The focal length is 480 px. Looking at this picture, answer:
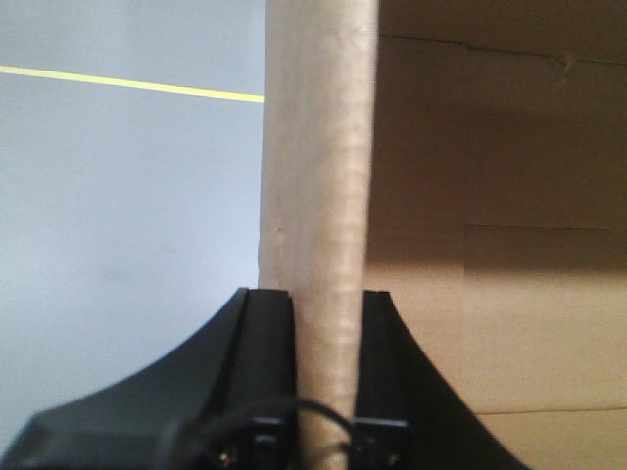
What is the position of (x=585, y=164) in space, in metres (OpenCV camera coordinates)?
(0.258, -0.045, 0.441)

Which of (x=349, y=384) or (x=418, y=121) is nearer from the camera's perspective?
(x=349, y=384)

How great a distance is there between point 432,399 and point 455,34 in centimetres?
33.0

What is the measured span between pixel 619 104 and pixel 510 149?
9.5cm

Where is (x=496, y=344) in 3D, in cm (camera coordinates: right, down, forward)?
(14.6, 9.8, 36.4)

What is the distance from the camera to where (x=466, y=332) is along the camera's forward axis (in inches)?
14.41

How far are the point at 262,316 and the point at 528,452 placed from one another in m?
0.319

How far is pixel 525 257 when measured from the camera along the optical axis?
0.392 m

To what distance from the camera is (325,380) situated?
8.1cm

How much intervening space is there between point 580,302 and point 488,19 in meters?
0.242

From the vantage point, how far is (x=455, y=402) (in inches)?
3.13

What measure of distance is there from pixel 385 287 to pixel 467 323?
8.1 cm

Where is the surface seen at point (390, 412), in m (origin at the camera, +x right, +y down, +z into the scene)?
(0.014, 0.030, 0.074)

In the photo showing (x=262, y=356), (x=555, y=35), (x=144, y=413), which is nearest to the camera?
(x=144, y=413)

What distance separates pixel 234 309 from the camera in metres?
0.103

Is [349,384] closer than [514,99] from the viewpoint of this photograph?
Yes

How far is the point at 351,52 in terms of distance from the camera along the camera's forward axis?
8.5cm

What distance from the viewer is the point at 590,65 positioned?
46.5 centimetres

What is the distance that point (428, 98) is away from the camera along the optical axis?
375mm

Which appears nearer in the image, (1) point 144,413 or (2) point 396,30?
(1) point 144,413

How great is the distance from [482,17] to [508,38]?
6.2 centimetres

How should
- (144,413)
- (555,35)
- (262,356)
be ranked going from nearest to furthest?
(144,413)
(262,356)
(555,35)

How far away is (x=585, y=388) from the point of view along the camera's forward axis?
38.3 centimetres
